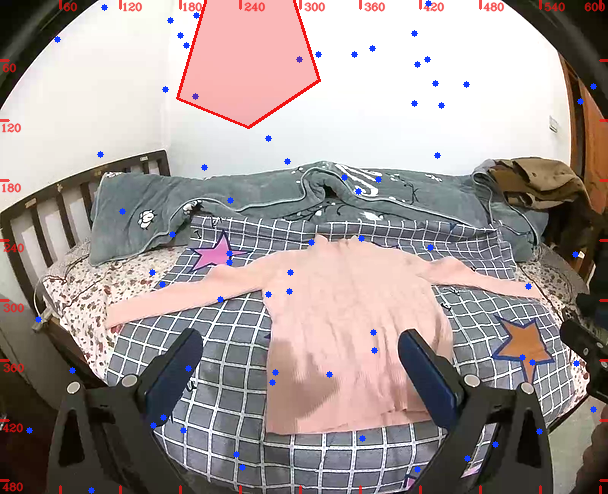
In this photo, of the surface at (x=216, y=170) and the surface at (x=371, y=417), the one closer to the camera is the surface at (x=371, y=417).
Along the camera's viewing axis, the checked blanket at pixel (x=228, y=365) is 33.5cm out.
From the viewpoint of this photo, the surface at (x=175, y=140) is 101.3cm away.
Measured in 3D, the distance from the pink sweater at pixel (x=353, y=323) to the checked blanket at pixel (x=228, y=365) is 22.0cm.
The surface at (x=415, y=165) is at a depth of 92.0cm.
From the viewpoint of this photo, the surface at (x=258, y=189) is 74.6cm away.
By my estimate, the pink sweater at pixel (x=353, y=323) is 38.5cm from the camera.
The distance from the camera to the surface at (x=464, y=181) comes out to 81.3cm.
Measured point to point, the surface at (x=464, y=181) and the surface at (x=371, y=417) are 102.2cm apart.
